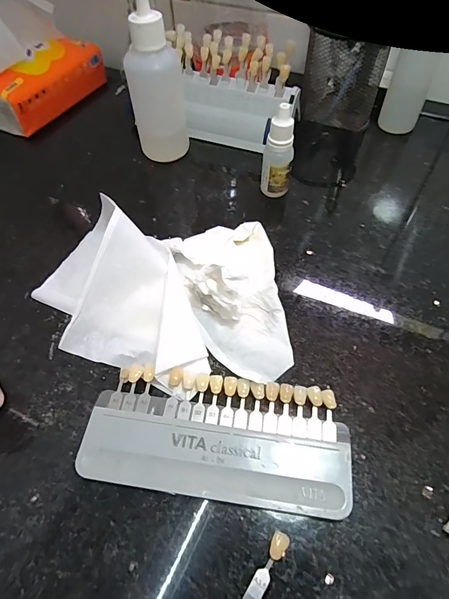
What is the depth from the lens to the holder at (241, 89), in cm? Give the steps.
Edge pixels: (183, 90), (300, 90)
True size across the view ≈ 11.3 cm
Size in the image = 300 - 183 = 117 px
Focal length ≈ 360 px
Depth = focal length * true size / size in the image = 360 * 11.3 / 117 = 34.8 cm
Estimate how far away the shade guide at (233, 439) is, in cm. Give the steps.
Edge pixels: (88, 421), (351, 458)
True size across the view ≈ 15.2 cm
Size in the image = sqrt((351 - 88)^2 + (458 - 421)^2) = 266 px
Depth = focal length * true size / size in the image = 360 * 15.2 / 266 = 20.6 cm
